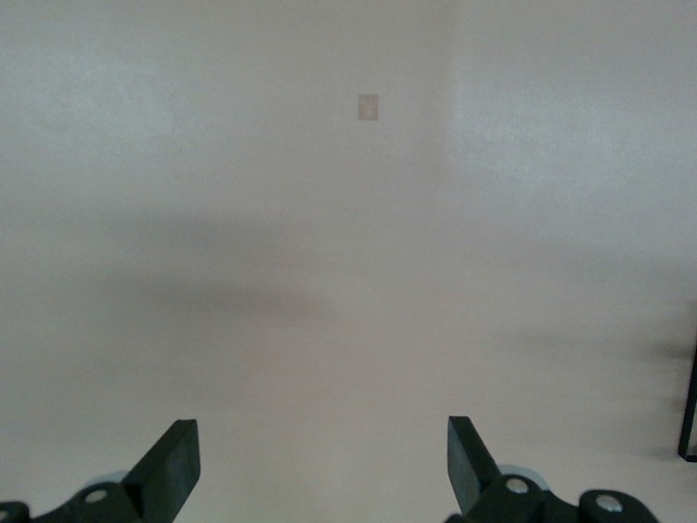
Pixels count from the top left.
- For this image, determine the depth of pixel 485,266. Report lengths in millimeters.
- It's 537mm away.
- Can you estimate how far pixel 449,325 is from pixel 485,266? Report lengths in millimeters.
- Approximately 90mm.
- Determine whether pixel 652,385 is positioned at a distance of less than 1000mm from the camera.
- yes
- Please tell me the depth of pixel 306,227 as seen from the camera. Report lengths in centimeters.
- 53.4cm from the camera.
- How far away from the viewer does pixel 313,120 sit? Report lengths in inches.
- Looks like 20.0in.
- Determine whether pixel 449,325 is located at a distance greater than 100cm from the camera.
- no
